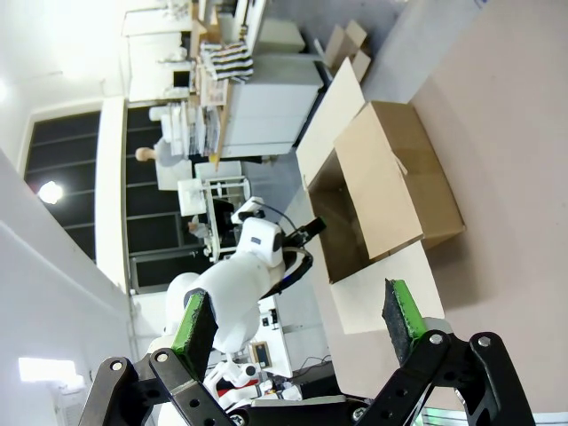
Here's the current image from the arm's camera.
The surface at (63,202) sits 4.46 meters from the camera.
The surface at (74,383) sits 1.87 meters from the camera.
The surface at (403,250) sits 0.48 meters from the camera.
The surface at (105,181) sits 4.84 meters from the camera.
The surface at (99,286) sits 3.25 meters from the camera.
The surface at (217,223) sits 5.28 meters from the camera.
The surface at (519,182) has a depth from the camera of 0.37 meters.
